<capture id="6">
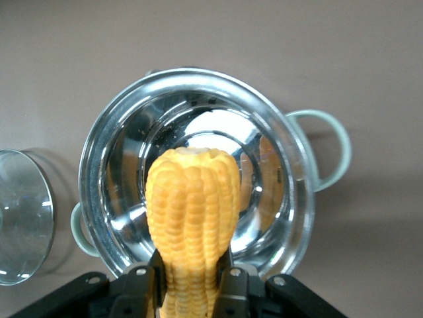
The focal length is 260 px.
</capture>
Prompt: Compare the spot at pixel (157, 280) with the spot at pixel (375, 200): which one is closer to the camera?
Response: The spot at pixel (157, 280)

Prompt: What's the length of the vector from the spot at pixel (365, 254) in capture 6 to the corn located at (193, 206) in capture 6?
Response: About 30.6 cm

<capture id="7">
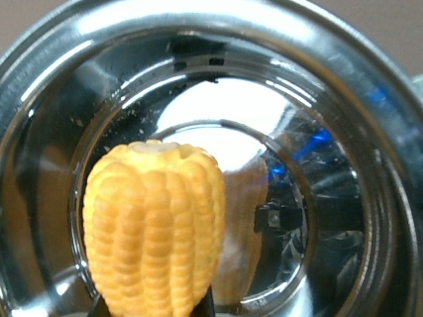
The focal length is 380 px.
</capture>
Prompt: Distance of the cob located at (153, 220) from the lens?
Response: About 11.2 cm

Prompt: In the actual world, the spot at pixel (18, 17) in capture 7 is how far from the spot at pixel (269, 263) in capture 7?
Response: About 29.6 cm

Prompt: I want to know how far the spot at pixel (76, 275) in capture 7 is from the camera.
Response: About 23.8 cm

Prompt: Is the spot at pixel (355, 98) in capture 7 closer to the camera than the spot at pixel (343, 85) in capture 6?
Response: Yes

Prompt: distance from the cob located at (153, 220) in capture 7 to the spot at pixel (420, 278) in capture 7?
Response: About 10.3 cm

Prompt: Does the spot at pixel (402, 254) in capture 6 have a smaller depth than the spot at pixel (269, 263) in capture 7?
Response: No

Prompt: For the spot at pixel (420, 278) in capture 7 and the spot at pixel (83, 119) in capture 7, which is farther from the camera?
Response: The spot at pixel (83, 119) in capture 7

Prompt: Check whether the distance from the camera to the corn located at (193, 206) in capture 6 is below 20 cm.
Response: Yes

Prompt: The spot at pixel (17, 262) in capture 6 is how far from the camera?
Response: About 47.5 cm

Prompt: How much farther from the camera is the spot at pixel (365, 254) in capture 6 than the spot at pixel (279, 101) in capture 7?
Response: 10.1 cm

